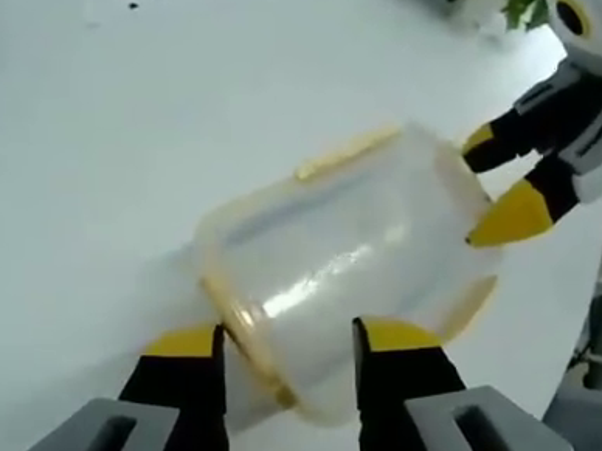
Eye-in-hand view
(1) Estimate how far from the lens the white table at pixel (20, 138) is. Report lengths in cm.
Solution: That's 16.8 centimeters.
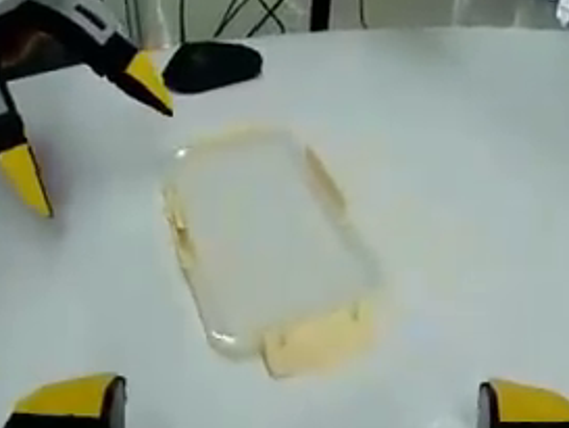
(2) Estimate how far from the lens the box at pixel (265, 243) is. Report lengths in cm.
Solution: That's 27.8 centimeters.
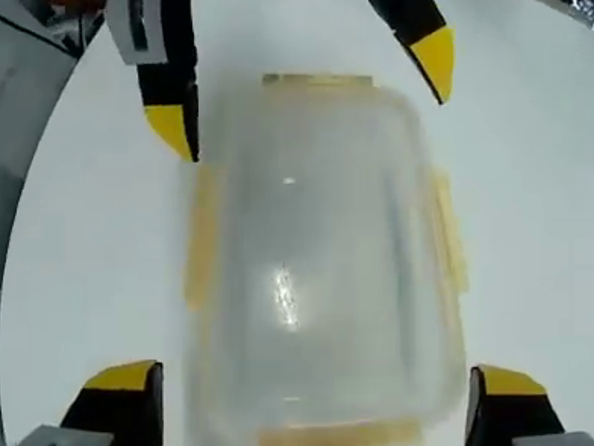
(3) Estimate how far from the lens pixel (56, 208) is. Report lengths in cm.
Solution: That's 21.0 centimeters.
